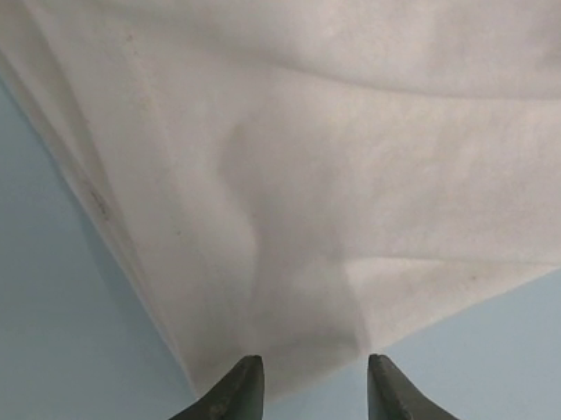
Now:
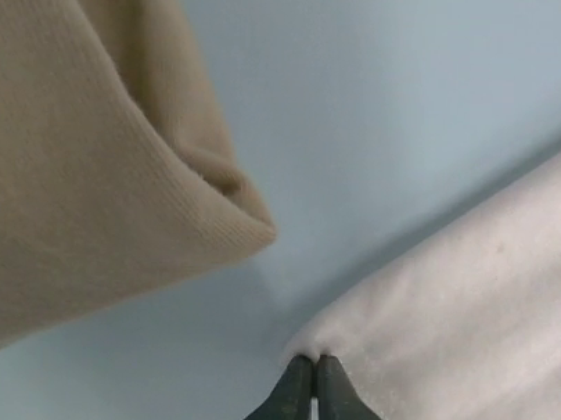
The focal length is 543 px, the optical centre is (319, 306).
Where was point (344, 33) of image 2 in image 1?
out of view
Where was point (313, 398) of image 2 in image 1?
on the gripper
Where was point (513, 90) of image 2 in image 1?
out of view
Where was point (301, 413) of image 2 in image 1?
on the gripper
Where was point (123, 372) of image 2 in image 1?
out of view
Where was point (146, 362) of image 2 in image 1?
out of view
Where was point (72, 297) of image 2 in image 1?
out of view
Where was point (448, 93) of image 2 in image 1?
out of view
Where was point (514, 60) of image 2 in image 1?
out of view
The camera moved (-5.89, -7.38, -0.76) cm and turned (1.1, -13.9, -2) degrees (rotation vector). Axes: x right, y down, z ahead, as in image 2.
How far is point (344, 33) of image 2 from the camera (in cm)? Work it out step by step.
In image 1: out of view, so can't triangulate
Depth by eye ≈ 12.4 cm
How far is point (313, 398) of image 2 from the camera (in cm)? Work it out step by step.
In image 1: it moves with the camera, so can't triangulate
Depth by eye ≈ 12.6 cm
